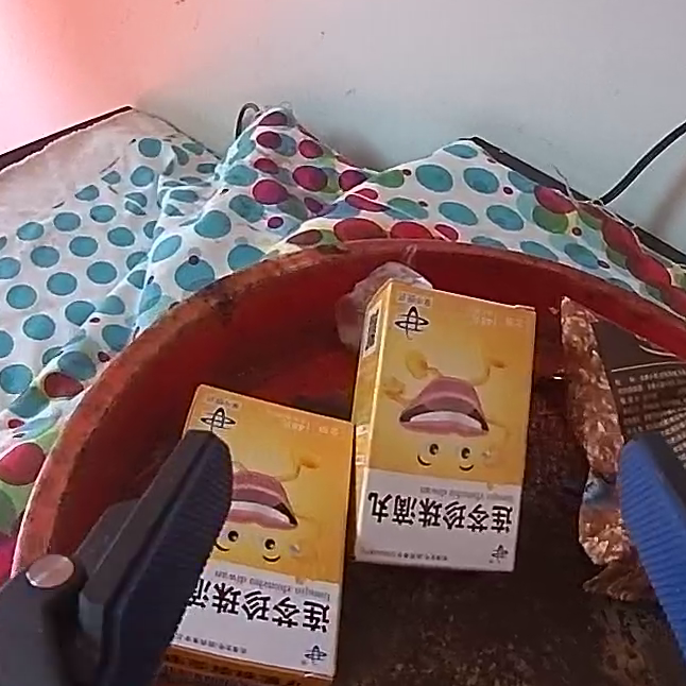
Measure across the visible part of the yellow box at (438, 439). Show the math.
Real span ≈ 8.4 cm
Edges: (428, 567), (450, 293)
Span in the image = √((450 - 428)² + (567 - 293)²) = 275 px
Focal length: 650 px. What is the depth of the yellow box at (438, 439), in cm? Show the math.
Distance = focal length · real span / span in the image = 650 · 8.4 / 275 = 19.9 cm
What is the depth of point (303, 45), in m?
0.54
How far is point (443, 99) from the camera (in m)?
0.50
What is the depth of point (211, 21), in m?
0.57
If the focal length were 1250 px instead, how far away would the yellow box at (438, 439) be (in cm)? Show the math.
Distance = focal length · real span / span in the image = 1250 · 8.4 / 275 = 38.2 cm
